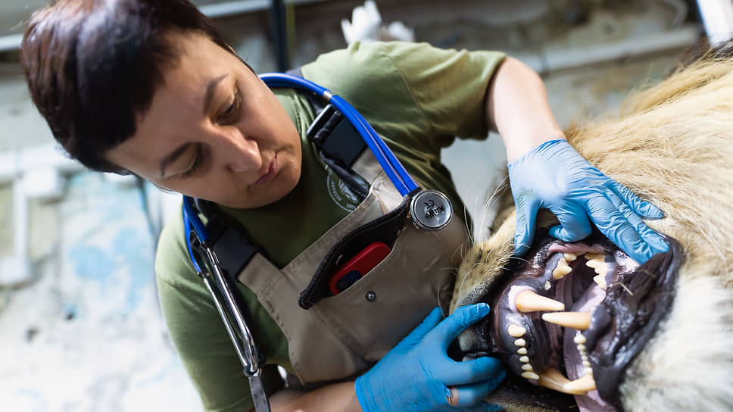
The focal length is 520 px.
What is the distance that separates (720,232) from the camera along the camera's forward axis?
1.98 feet

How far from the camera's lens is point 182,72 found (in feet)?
2.08

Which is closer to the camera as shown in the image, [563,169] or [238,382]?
[563,169]

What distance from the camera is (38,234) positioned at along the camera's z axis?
2045 millimetres

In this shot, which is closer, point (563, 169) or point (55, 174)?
point (563, 169)

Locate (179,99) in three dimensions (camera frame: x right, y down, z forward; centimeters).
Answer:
(-23, -13, 63)

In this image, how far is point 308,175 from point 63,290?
4.83ft

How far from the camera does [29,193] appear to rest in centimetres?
207

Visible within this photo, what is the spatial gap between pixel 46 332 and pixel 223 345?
125cm

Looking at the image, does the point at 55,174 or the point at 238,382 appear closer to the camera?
the point at 238,382

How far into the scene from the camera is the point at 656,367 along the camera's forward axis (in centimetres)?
54

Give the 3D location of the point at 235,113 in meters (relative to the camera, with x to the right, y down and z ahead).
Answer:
(-0.18, -0.13, 0.72)

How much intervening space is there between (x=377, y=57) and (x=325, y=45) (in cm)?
156

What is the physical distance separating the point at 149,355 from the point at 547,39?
6.83 ft

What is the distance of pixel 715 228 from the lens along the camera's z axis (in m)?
0.61

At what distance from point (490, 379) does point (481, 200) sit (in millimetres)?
832

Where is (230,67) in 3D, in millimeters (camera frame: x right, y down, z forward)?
(-187, -192, 712)

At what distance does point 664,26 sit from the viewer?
7.29ft

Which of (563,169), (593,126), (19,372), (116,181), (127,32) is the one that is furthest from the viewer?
(116,181)

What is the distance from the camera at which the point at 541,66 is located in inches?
87.5

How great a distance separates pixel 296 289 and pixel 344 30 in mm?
1472

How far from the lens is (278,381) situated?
112 centimetres

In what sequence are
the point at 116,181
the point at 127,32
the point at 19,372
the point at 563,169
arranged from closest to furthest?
the point at 127,32 → the point at 563,169 → the point at 19,372 → the point at 116,181
